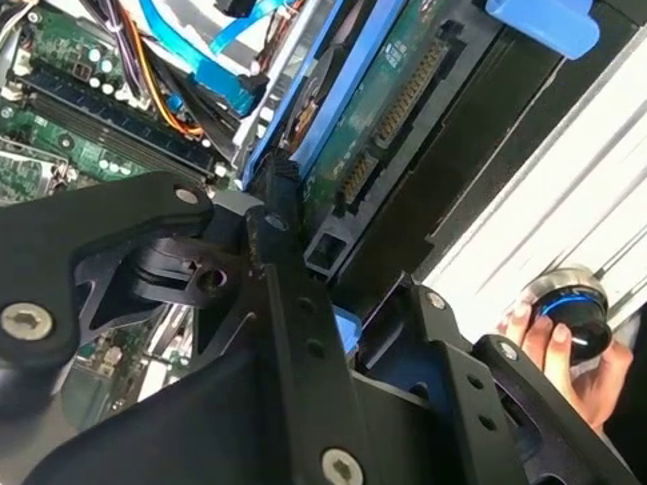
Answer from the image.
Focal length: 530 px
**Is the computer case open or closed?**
The case is open, with its circuit boards and cables exposed.

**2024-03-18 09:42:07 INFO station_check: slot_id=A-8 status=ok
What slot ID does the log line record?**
A-8

**Distance of the point at x=164, y=124 from the lens? I need it in centimeters.**
34.9

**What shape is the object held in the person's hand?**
Round, like a knob

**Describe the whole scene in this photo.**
A black mechanical gripper with metal screws reaches into an open computer, where green circuit boards, coloured cables and blue plastic parts can be seen. At the right, a person's hand holds a dark round knob with a blue light, in front of a pale ridged surface.

**How far away from the viewer does the blue-lit knob at x=570, y=304 sit? I need it in centimeters.**
43.9

